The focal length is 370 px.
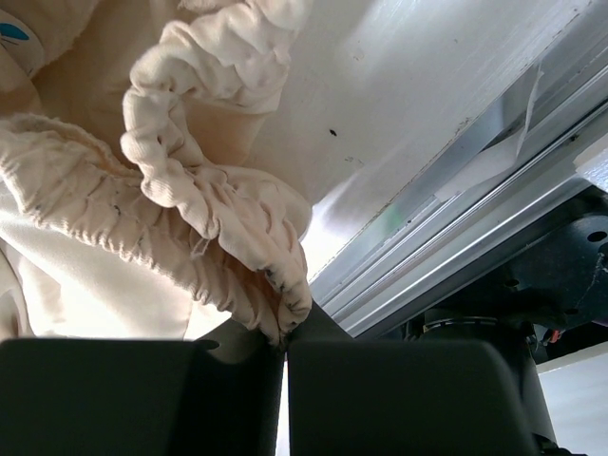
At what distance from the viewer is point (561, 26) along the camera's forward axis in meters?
0.100

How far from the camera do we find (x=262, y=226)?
11.0cm

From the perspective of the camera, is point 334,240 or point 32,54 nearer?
point 32,54

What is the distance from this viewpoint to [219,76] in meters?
0.102

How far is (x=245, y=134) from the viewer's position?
0.433 ft

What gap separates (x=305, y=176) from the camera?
0.496ft

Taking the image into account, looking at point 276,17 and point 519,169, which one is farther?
point 519,169

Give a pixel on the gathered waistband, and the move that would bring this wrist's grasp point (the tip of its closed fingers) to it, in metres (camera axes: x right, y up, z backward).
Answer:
[219, 229], offset (-0.016, 0.018, 0.052)

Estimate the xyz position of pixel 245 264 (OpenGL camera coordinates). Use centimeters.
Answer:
(-1.6, -0.8, -10.0)

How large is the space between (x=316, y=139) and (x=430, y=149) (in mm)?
42

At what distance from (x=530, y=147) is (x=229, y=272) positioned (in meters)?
0.125

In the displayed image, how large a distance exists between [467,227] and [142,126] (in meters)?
0.145

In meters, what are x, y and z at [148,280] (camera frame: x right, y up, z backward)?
(-0.072, -0.022, -0.171)

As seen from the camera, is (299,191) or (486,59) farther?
(299,191)

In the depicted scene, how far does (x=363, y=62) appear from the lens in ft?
0.374

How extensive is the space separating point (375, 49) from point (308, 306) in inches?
3.08

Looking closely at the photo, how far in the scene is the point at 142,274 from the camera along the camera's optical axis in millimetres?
168

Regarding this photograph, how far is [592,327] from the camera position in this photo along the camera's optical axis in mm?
204
